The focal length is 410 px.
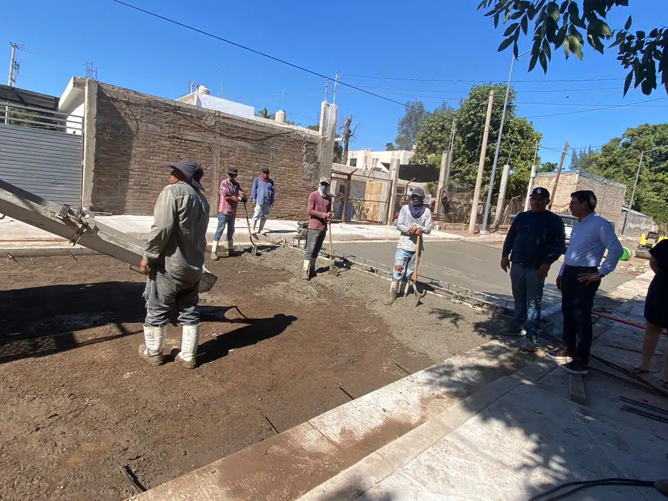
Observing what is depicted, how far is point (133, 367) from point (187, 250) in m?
1.07

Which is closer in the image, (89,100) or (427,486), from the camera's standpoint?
(427,486)

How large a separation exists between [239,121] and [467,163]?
16477 millimetres

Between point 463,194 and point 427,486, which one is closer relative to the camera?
point 427,486

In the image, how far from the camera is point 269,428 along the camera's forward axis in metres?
2.93

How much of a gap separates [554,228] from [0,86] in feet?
66.4

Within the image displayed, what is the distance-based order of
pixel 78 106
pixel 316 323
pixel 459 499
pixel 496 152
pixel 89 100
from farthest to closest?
1. pixel 496 152
2. pixel 78 106
3. pixel 89 100
4. pixel 316 323
5. pixel 459 499

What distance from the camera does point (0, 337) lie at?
378cm

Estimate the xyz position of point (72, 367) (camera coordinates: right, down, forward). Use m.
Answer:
(-2.10, 0.94, 3.40)

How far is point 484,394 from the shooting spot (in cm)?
344

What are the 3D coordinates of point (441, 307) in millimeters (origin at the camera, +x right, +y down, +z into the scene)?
(1610, 841, 6131)

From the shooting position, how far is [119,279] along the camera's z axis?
19.5 ft

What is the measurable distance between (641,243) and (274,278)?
2299 centimetres

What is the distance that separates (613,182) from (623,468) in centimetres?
3536

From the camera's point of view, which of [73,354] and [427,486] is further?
[73,354]

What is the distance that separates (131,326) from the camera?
429 cm

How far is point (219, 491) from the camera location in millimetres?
2194

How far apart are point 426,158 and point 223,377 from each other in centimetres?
3053

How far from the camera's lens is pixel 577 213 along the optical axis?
13.9 feet

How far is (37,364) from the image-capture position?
11.1 feet

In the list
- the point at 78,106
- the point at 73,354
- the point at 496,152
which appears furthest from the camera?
the point at 496,152

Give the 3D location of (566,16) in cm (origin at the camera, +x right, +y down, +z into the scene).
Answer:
(143, -144, 244)

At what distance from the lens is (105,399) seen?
119 inches
